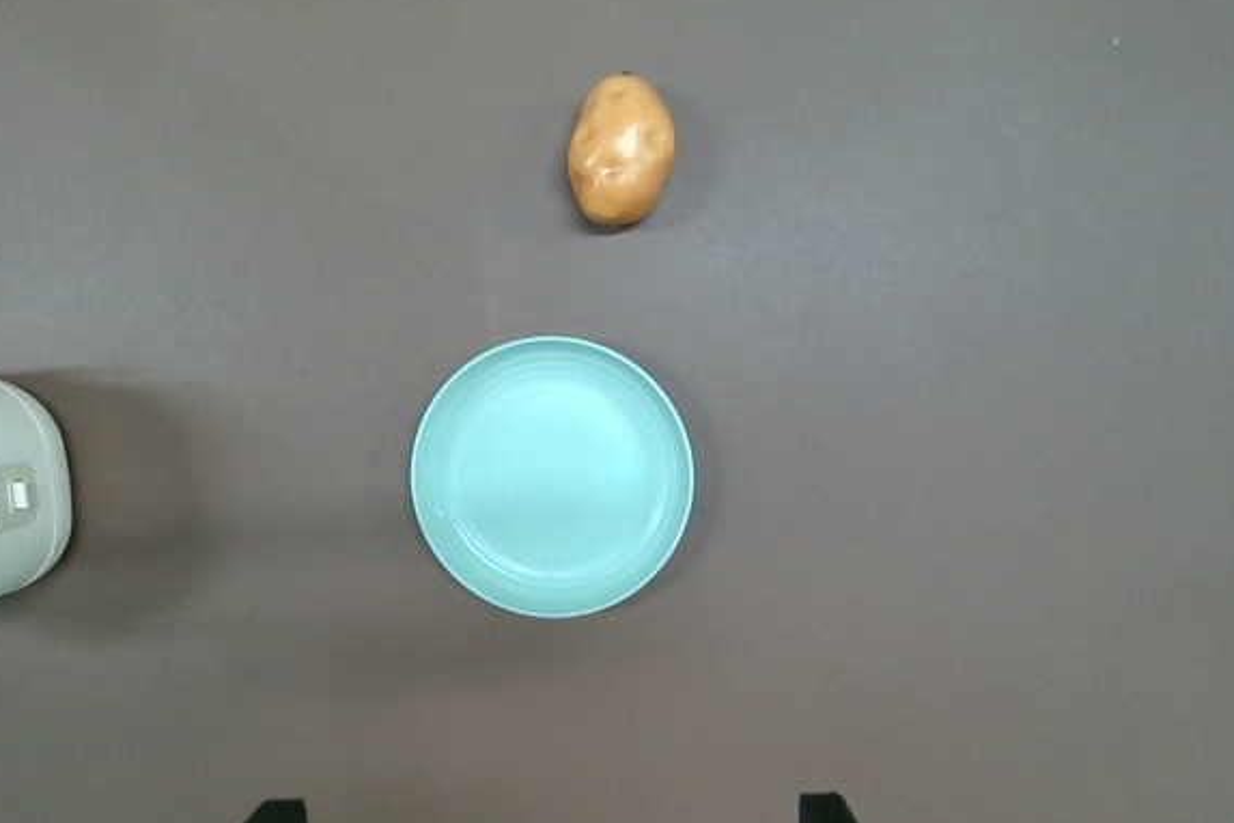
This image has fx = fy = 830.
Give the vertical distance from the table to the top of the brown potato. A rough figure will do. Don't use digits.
fifty-five millimetres
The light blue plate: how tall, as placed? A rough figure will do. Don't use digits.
twenty-three millimetres
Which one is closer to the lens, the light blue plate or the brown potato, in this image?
the brown potato
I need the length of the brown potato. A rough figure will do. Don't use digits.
ninety-one millimetres
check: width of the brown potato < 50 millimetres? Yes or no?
no
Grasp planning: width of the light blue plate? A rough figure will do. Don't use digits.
one hundred ninety-six millimetres
